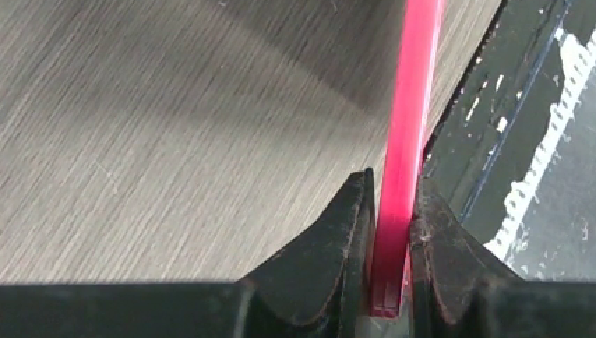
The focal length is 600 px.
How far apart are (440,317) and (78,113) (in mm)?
262

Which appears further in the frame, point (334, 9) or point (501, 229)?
point (501, 229)

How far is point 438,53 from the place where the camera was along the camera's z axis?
0.403m

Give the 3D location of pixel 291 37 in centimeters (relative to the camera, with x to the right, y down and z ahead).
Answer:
(-0.3, -7.5, 34.2)

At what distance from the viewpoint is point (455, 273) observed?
0.082 metres

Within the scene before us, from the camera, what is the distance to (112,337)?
35 millimetres

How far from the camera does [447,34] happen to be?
1.326 feet

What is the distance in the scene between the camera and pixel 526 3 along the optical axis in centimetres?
44.0

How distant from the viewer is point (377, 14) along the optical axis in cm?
36.9

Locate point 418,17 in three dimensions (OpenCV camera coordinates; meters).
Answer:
(0.022, -0.028, 0.107)

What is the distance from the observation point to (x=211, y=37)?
12.55 inches

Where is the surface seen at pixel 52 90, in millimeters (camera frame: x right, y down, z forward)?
(-108, -36, 288)

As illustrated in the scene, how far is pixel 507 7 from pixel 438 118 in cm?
10.4

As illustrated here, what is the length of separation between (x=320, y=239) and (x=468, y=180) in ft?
1.198

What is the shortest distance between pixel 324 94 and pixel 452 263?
281 mm

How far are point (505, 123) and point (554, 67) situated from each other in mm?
72

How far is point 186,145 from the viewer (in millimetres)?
325

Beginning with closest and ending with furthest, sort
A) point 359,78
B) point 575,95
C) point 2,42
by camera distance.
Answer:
1. point 2,42
2. point 359,78
3. point 575,95

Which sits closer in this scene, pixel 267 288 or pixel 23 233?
pixel 267 288

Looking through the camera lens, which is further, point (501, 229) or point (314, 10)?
point (501, 229)

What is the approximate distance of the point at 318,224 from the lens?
107 millimetres

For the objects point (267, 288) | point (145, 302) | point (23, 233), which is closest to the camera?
point (145, 302)

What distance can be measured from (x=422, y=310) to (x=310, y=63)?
284 millimetres
